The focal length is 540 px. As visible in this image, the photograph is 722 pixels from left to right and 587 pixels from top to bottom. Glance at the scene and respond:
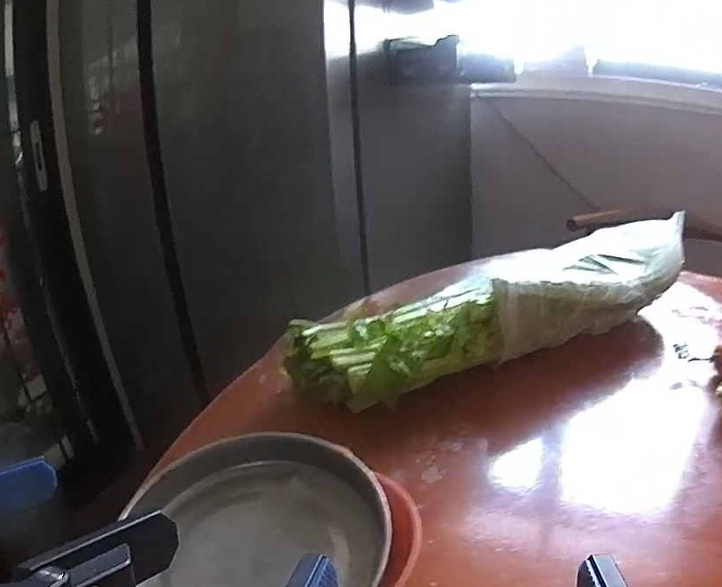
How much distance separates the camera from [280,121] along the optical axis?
93.6cm

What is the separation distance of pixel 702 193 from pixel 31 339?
6.224ft

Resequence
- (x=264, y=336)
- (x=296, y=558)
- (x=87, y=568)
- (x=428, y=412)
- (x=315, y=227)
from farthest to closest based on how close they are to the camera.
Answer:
1. (x=264, y=336)
2. (x=315, y=227)
3. (x=428, y=412)
4. (x=296, y=558)
5. (x=87, y=568)

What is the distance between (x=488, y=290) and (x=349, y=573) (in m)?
0.26

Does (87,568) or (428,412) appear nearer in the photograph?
(87,568)

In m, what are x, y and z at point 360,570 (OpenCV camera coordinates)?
(-0.003, 0.116, 0.207)

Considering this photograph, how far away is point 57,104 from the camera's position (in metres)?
1.33

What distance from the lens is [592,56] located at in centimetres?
126.9

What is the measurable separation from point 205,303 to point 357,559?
1.06 meters

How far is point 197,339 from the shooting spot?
1.28m

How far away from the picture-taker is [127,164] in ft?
4.00

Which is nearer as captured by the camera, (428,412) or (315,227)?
(428,412)

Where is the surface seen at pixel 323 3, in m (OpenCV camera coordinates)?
(-0.083, -0.494, 0.818)

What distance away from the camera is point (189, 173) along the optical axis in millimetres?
1100

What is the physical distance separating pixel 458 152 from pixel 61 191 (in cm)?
113.1

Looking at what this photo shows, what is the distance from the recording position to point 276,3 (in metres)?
0.86

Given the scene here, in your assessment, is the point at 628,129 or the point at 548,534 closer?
the point at 548,534

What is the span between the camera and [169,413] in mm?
1484

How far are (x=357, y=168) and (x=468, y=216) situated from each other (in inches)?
22.48

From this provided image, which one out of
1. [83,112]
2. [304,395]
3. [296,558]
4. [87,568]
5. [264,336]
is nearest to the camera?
[87,568]

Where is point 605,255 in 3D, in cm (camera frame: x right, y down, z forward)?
(23.5, -4.5, 49.2)

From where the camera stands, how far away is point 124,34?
112.1 cm

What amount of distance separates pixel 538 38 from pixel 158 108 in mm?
959
